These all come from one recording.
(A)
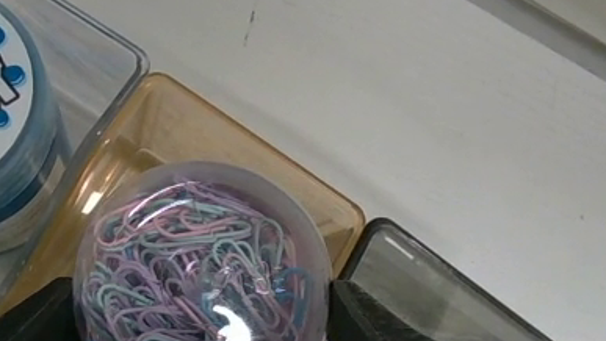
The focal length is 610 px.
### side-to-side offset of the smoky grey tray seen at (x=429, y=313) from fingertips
6.8 centimetres right.

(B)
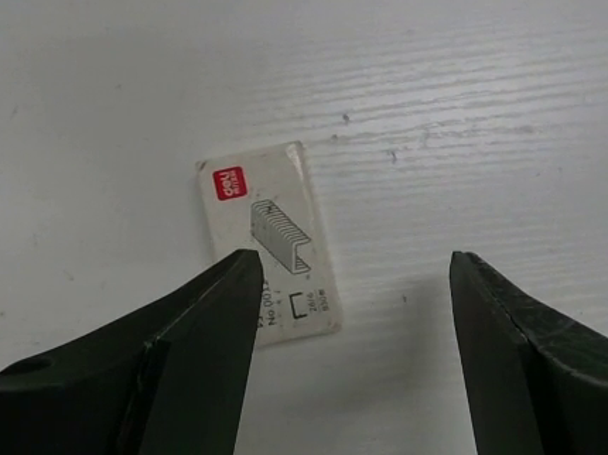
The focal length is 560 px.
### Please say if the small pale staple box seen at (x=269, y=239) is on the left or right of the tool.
Left.

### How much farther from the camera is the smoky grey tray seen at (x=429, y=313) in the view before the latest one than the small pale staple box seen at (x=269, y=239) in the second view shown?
3.7 centimetres.

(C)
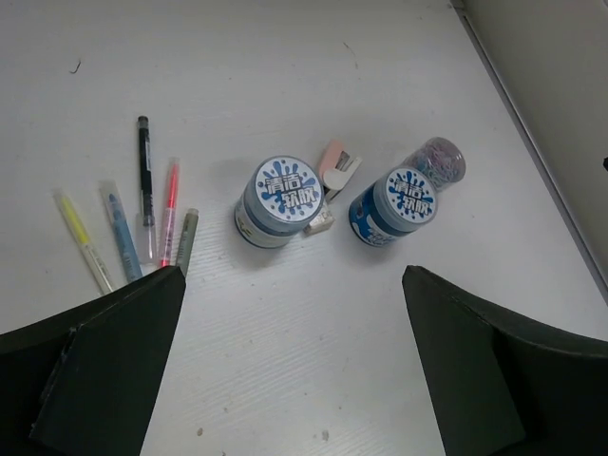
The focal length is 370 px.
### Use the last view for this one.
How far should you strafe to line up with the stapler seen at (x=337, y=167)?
4.0 centimetres right.

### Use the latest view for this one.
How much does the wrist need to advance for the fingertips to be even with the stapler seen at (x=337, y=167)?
Approximately 22.4 centimetres.

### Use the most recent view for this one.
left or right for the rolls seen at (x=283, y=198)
Left.

